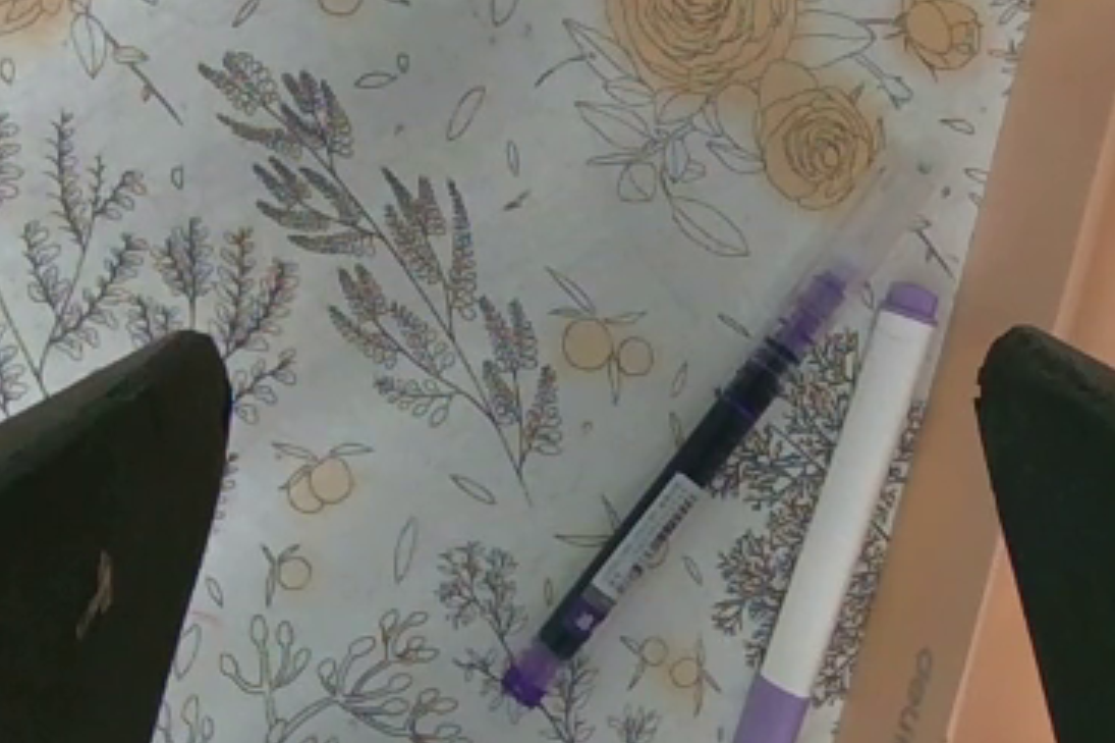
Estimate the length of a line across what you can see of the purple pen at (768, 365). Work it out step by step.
Real size ≈ 14.2 cm
Edge pixels: (517, 701), (913, 173)
Size in the image = sqrt((913 - 517)^2 + (701 - 173)^2) = 660 px
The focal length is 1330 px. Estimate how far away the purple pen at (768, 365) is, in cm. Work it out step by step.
Depth = focal length * real size / size in the image = 1330 * 14.2 / 660 = 28.6 cm
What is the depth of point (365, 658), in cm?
27.5
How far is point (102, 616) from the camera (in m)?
0.11
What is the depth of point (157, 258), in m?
0.26
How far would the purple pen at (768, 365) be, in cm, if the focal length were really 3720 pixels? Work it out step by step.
Depth = focal length * real size / size in the image = 3720 * 14.2 / 660 = 80.0 cm
